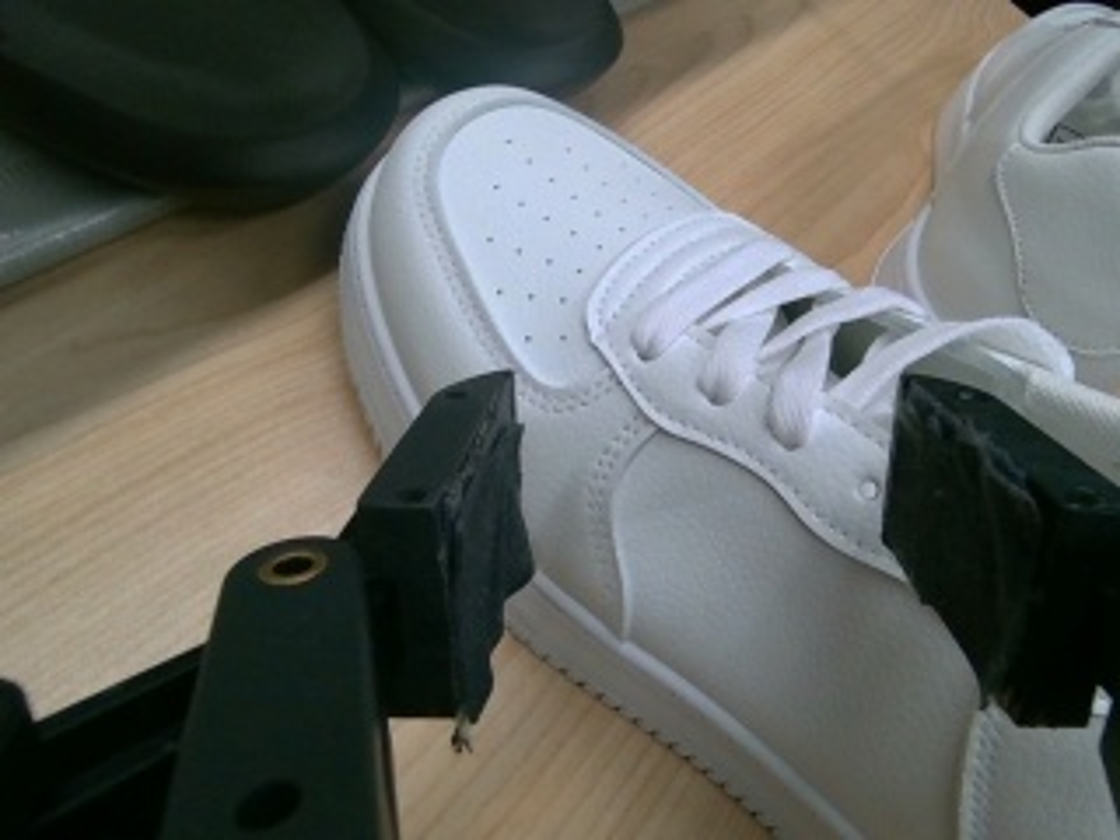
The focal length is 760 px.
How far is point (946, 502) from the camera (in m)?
0.091
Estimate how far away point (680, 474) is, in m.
0.145
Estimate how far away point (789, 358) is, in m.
0.140
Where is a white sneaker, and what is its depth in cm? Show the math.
Location: (544, 264)
Edges: (641, 721), (845, 280)
Size in pixels = sqrt((845 - 641)^2 + (721 - 280)^2) = 486 px
Actual size ≈ 10.6 cm
Depth = focal length * actual size / size in pixels = 760 * 10.6 / 486 = 16.6 cm
